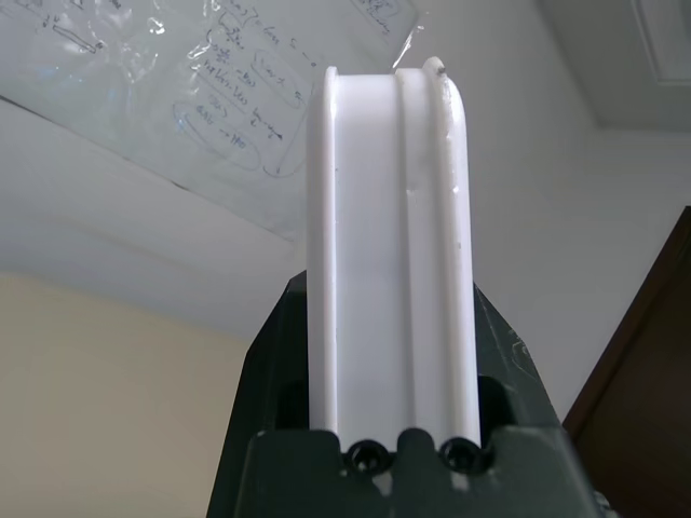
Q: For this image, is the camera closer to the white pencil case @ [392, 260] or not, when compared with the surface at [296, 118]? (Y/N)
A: Y
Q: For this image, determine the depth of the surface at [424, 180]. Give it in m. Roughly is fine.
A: 0.08 meters from the camera.
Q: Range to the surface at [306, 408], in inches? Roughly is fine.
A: The camera is 3 inches from the surface at [306, 408].
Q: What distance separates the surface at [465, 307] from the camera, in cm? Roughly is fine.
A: The surface at [465, 307] sits about 7 centimeters away.
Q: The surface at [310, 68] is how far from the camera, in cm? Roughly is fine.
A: About 123 centimeters.
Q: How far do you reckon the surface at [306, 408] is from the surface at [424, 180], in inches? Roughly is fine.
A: Just about 2 inches.
